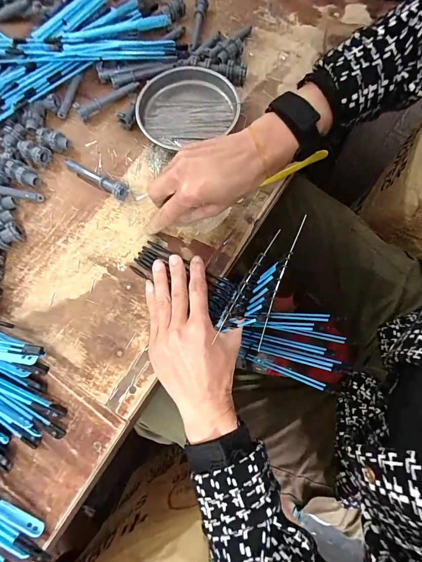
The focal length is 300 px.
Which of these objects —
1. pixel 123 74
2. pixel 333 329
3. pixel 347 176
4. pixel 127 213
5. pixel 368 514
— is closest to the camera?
pixel 368 514

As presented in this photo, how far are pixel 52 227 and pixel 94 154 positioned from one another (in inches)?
4.47

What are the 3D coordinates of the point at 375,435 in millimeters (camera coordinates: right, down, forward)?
(173, 163, 300)

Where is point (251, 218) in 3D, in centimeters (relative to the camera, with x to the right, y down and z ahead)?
(5.0, -7.5, 36.1)

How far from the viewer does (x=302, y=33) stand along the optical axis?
1.485ft

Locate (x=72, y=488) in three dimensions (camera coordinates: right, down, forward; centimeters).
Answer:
(-13.2, 19.9, 28.3)

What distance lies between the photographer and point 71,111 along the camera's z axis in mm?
417

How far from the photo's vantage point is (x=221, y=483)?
25.3cm

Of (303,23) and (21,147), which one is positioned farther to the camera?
(303,23)

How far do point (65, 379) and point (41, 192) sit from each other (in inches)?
9.19

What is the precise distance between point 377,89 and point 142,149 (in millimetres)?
275

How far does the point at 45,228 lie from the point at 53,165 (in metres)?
0.092

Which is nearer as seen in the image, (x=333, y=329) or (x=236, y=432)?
(x=236, y=432)

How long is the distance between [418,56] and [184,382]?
36.0cm

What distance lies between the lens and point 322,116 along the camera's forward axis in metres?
0.278

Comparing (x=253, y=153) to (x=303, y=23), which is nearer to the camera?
(x=253, y=153)

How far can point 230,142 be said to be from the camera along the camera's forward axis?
0.295m

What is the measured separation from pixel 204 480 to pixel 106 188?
1.114 feet

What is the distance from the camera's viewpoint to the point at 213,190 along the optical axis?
0.293 meters

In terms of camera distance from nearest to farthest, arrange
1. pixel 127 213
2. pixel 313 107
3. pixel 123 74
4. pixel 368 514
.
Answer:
pixel 368 514 < pixel 313 107 < pixel 127 213 < pixel 123 74

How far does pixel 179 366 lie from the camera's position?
285 mm

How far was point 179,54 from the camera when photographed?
0.430 meters

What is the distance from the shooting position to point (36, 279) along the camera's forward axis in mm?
353
